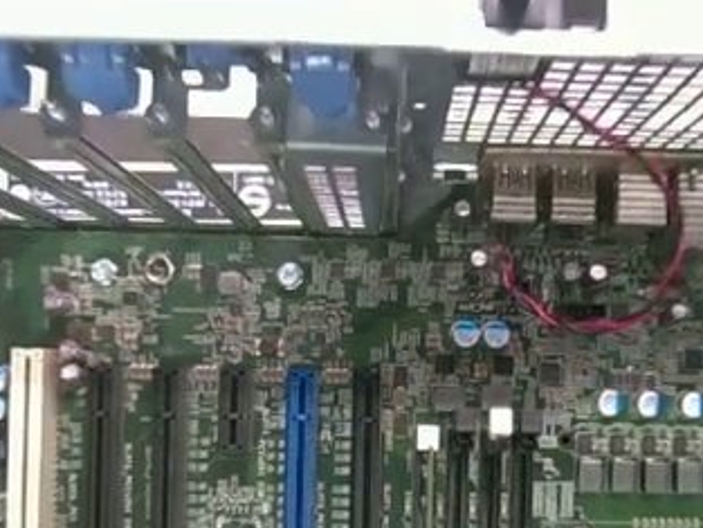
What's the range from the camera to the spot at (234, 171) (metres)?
0.207 metres

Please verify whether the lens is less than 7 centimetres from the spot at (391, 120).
nope

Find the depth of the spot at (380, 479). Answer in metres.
0.274 metres

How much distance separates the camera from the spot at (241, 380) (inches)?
10.7 inches

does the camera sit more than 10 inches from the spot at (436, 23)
nope

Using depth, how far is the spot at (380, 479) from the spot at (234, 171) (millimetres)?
117 millimetres

